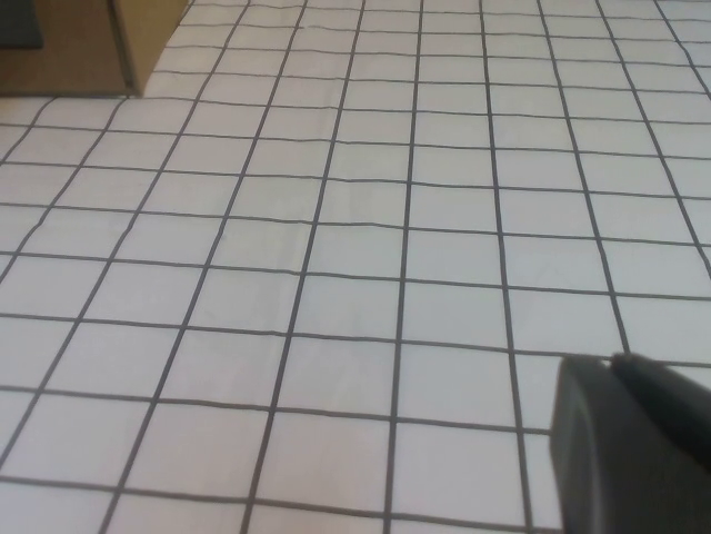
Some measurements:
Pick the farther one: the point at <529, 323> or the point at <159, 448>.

point at <529, 323>

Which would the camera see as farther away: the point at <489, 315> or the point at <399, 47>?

point at <399, 47>

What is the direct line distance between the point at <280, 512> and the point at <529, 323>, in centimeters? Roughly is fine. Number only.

13

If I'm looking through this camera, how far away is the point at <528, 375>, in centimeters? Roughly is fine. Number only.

27

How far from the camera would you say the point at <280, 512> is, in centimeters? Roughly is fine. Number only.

23

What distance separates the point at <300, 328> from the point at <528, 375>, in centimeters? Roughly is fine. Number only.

10

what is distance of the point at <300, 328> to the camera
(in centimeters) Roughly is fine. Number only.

29

